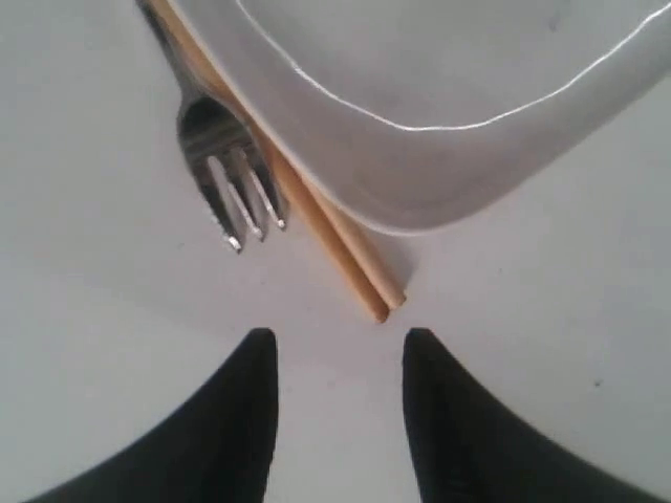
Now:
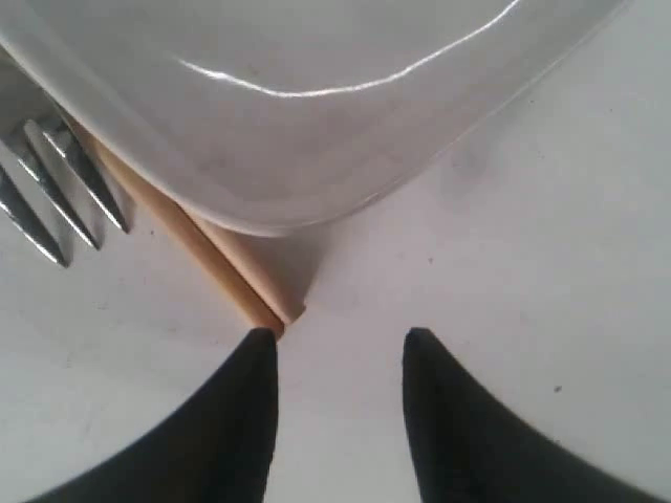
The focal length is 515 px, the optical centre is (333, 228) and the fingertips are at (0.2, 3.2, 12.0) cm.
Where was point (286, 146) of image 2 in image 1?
[406, 169]
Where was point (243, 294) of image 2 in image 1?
[362, 284]
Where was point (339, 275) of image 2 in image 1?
[432, 274]
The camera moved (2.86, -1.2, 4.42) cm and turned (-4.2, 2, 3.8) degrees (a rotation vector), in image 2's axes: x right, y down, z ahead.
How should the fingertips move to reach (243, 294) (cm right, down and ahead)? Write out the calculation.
Same point in image 1: (362, 284)
Lens distortion: small
With the camera's turn undone = (362, 284) rotated by (4.2, -2, -3.8) degrees = (346, 245)
Parallax in x = 346 - 243 = 103 px
Pixels from centre = 346 - 333 = 13 px
Depth = (focal length * move right - pixels from centre * move ahead) / parallax = (515 * 2.86 - 13 * 4.42) / 103 = (1472.9 - 57.46) / 103 = 1415.44 / 103 = 13.7 cm
Right of the camera = (x - centre x) * depth / focal length = (243 - 333) * 13.7 / 515 = -2.4 cm
Down from the camera = (y - centre y) * depth / focal length = (294 - 228) * 13.7 / 515 = 1.8 cm
From the fingertips = (right, down, depth) - fingertips = (-2.4, 1.8, 13.7) - (0.2, 3.2, 12.0) = (-2.6, -1.4, 1.7) cm
Between the fingers? no
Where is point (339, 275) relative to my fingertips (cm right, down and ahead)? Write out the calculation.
Same point in image 1: (432, 274)
Lens distortion: small
With the camera's turn undone = (432, 274) rotated by (4.2, -2, -3.8) degrees = (415, 230)
Parallax in x = 415 - 339 = 76 px
Pixels from centre = 415 - 333 = 82 px
Depth = (focal length * move right - pixels from centre * move ahead) / parallax = (515 * 2.86 - 82 * 4.42) / 76 = (1472.9 - 362.44) / 76 = 1110.46 / 76 = 14.6 cm
Right of the camera = (x - centre x) * depth / focal length = (339 - 333) * 14.6 / 515 = 0.2 cm
Down from the camera = (y - centre y) * depth / focal length = (275 - 228) * 14.6 / 515 = 1.3 cm
From the fingertips = (right, down, depth) - fingertips = (0.2, 1.3, 14.6) - (0.2, 3.2, 12.0) = (0.0, -1.9, 2.6) cm
Between the fingers? no
